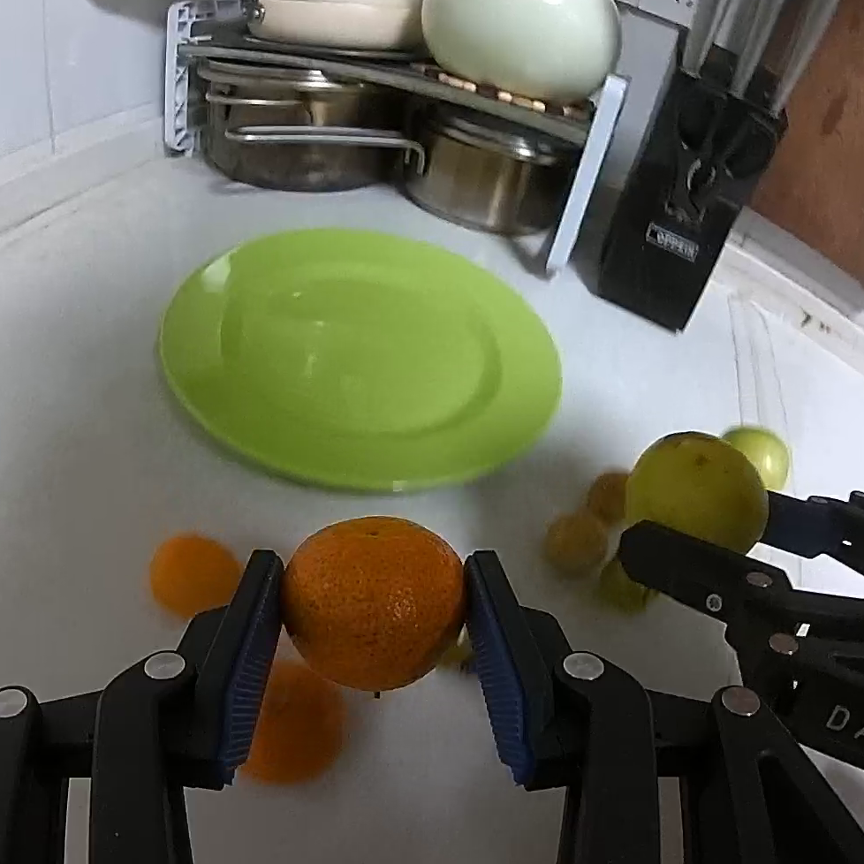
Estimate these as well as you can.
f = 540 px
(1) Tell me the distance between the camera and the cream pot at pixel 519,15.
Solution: Around 278 millimetres.
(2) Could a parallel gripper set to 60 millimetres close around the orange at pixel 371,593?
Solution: Yes.
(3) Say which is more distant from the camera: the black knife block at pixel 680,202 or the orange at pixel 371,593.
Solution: The black knife block.
